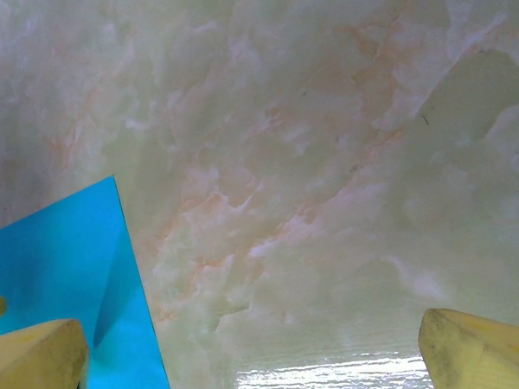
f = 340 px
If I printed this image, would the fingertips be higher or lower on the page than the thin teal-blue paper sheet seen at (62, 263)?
lower
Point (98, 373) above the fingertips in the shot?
no
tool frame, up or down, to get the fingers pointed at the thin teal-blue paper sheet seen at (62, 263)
down
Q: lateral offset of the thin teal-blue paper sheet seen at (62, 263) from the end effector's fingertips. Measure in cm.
left by 13.3 cm
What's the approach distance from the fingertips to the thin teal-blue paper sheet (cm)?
approx. 13.0 cm
